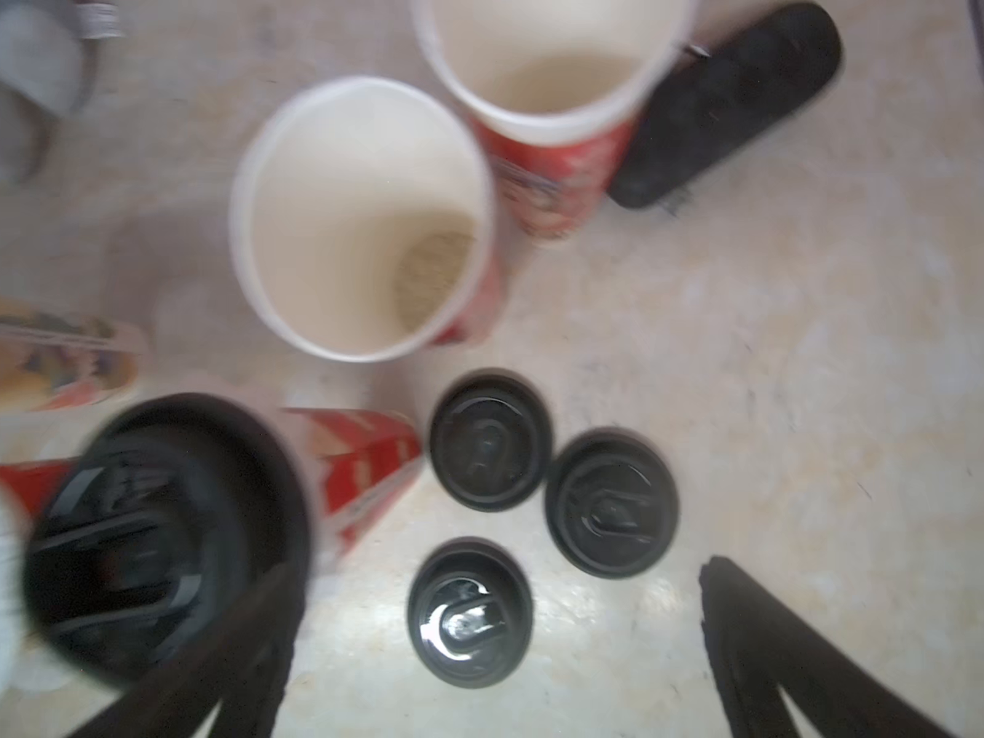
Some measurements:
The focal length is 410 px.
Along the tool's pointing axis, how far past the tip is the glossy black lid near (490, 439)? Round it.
17cm

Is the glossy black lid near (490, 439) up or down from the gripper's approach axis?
down

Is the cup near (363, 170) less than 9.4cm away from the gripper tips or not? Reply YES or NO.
NO

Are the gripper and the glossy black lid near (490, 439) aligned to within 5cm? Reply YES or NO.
NO

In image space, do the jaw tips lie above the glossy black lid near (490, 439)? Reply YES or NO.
NO

